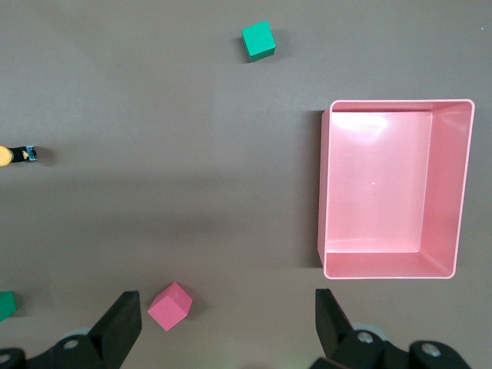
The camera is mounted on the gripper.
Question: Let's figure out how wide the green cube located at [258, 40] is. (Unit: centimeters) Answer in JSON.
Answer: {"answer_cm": 5.1}

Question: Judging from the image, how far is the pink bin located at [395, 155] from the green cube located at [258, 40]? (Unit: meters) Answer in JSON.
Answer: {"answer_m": 0.356}

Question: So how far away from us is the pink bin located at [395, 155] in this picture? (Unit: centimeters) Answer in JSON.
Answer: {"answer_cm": 60.9}

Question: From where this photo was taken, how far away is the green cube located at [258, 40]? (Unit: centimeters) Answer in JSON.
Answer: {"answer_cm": 53.4}

